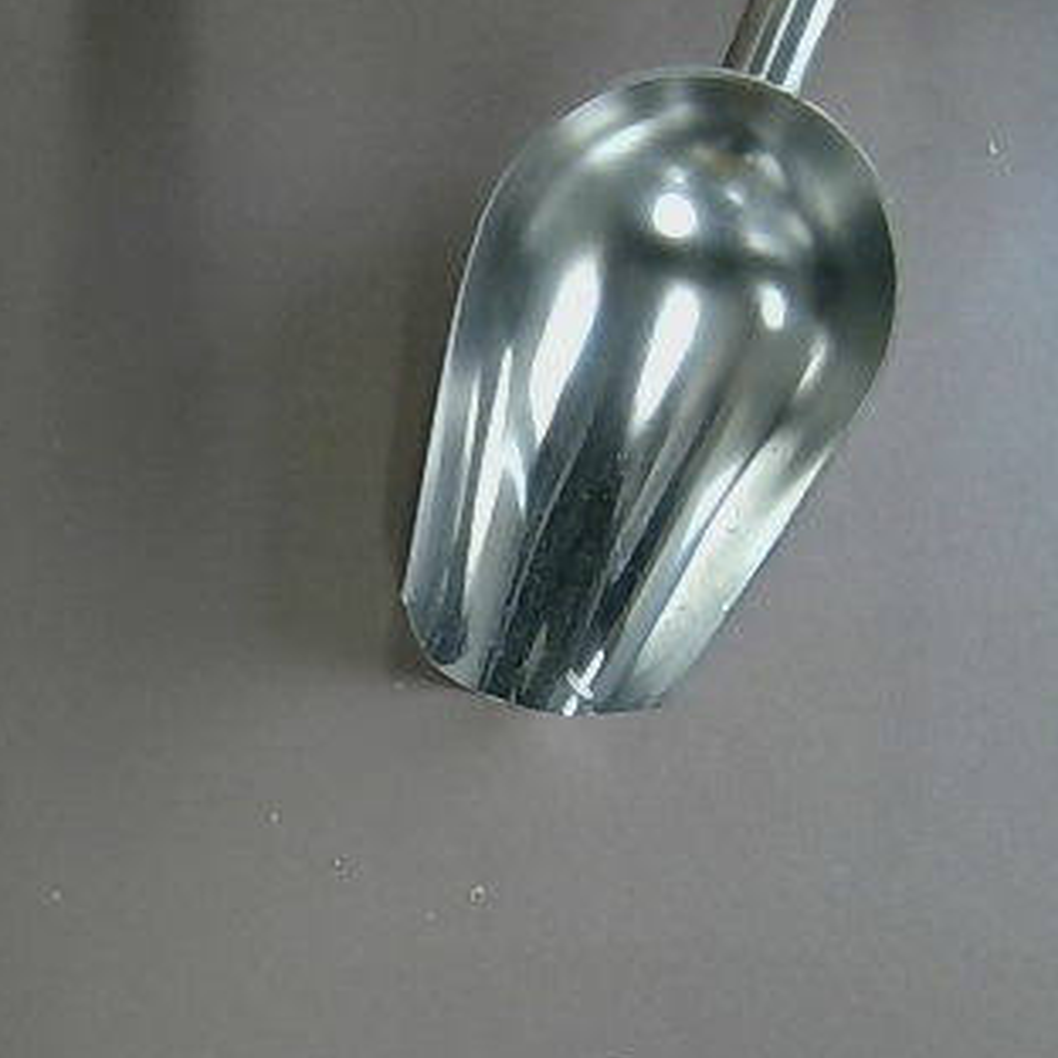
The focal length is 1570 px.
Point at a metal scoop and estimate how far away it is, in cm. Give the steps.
Pixel: (669, 327)
Endpoints: (484, 223), (889, 324)
Size in the image = √((889 − 484)² + (324 − 223)²) = 417 px
True size ≈ 9.4 cm
Distance = focal length × true size / size in the image = 1570 × 9.4 / 417 = 35.4 cm
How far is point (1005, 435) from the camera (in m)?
0.398
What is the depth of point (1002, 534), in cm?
39.9
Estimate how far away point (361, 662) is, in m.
0.377
